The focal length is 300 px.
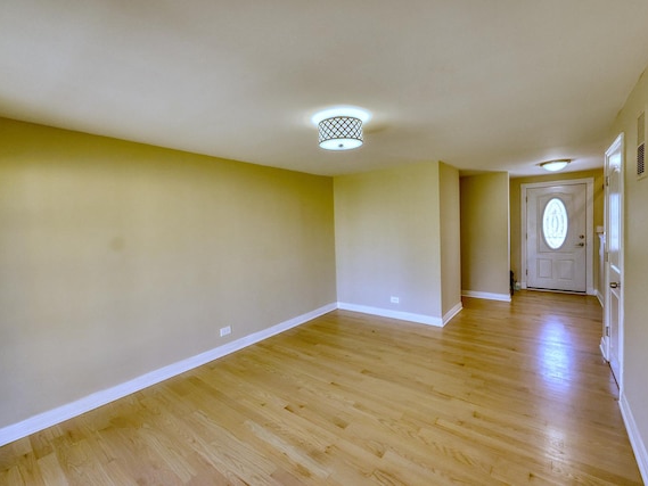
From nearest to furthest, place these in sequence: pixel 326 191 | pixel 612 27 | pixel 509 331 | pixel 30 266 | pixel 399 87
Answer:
pixel 612 27 → pixel 399 87 → pixel 30 266 → pixel 509 331 → pixel 326 191

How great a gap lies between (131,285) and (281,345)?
184 cm

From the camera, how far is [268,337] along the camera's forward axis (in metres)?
4.11

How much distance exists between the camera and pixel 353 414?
2395mm

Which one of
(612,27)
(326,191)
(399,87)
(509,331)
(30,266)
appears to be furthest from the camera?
(326,191)

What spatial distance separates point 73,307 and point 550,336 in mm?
5120

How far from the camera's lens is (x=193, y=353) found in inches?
131

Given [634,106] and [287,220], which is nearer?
[634,106]

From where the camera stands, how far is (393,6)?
3.83 ft

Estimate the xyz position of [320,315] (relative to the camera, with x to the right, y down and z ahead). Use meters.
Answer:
(-0.05, 1.20, 4.99)

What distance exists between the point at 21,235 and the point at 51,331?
78cm

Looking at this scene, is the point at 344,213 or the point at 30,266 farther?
the point at 344,213

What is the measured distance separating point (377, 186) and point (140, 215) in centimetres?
325

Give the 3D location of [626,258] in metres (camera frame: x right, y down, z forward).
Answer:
(2.21, 0.12, 2.19)

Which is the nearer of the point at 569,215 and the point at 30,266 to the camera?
the point at 30,266

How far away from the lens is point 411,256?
4461 mm

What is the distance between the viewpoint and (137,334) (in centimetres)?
289

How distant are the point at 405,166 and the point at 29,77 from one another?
394 cm

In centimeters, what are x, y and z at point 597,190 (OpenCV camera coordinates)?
(501, -96, 551)

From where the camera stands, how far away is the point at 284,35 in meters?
1.33

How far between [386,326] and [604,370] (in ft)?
7.63

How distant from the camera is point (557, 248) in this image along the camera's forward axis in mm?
5946

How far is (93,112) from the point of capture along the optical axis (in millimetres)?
2128
